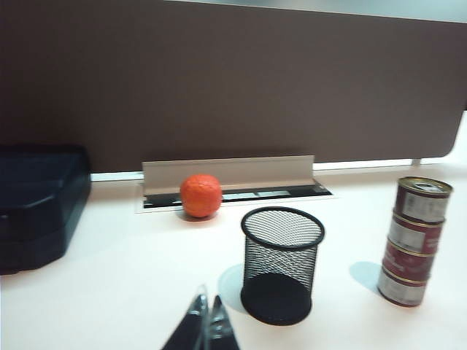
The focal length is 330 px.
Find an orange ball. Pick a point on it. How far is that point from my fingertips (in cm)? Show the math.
Where the fingertips would meet: at (207, 308), depth ≈ 9.5 cm
Orange ball: at (200, 189), depth ≈ 52.6 cm
Forward = object depth − fingertip depth = 52.6 − 9.5 = 43.1 cm
Right of the fingertips ≈ -5.4 cm
Down from the fingertips ≈ -1.5 cm
Distance = √(forward² + right² + down²) = √(43.1² + (-5.4)² + (-1.5)²) = 43.5 cm
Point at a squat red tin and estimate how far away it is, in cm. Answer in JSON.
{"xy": [411, 265], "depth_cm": 36.7}
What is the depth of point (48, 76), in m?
0.58
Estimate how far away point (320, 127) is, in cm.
74.8
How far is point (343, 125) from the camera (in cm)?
76.1
